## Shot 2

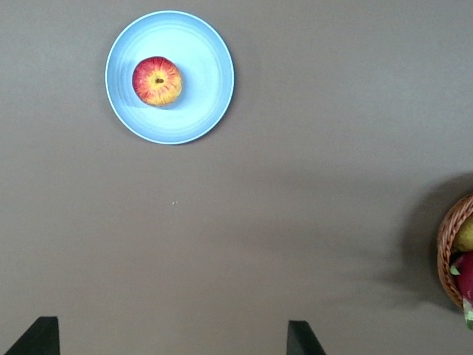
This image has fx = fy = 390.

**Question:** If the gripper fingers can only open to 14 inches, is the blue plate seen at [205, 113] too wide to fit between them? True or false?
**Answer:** False

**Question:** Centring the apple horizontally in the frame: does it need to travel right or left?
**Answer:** Right

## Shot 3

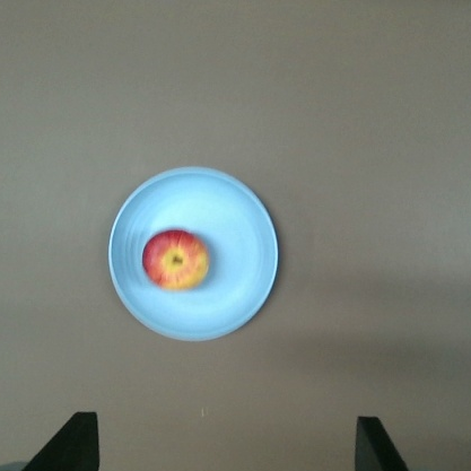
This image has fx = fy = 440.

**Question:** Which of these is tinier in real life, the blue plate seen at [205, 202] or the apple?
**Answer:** The apple

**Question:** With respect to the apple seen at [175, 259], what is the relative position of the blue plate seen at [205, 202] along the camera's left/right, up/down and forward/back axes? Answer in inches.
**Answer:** 1.0 inches right; 2.7 inches up; 1.8 inches forward

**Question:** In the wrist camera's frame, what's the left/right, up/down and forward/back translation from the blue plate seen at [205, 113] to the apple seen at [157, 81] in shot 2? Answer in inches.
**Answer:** 2.8 inches left; 1.4 inches up; 2.2 inches back

